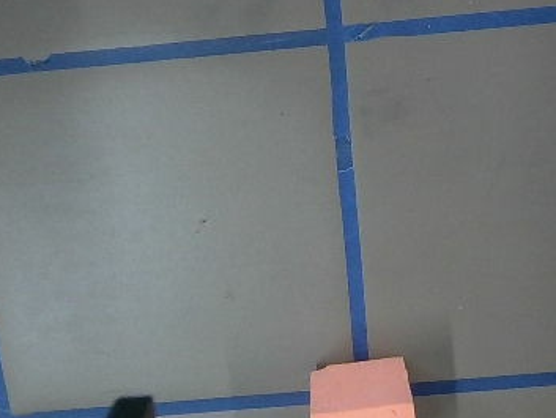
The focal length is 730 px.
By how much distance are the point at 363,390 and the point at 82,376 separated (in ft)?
0.618

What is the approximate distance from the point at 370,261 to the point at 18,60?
25.0 cm

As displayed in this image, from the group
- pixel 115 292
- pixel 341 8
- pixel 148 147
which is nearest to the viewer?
pixel 341 8

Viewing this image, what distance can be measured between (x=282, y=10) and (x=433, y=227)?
164 mm

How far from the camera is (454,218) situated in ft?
1.501

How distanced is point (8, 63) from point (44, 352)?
19.0 cm

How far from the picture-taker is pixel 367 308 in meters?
0.479

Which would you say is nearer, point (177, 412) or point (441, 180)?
point (441, 180)

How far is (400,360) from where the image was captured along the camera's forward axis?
1.576 ft

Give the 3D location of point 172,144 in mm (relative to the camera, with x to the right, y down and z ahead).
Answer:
(-65, -40, 456)

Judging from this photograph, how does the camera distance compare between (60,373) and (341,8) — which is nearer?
(341,8)

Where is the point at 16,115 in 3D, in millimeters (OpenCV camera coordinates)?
(-160, -57, 457)

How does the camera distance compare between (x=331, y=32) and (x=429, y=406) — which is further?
(x=429, y=406)

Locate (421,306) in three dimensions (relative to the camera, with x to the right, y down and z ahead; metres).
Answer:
(0.093, 0.063, 0.476)

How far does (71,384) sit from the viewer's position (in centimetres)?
50.8

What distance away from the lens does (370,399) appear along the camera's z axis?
441 mm

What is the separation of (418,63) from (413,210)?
0.092 m

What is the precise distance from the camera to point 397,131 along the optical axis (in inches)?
17.46

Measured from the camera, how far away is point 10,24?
0.441 metres

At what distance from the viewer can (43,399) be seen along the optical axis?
20.20 inches

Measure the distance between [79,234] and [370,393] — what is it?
20.7 cm

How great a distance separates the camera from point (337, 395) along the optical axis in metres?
0.452

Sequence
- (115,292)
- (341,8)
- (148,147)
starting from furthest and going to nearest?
1. (115,292)
2. (148,147)
3. (341,8)
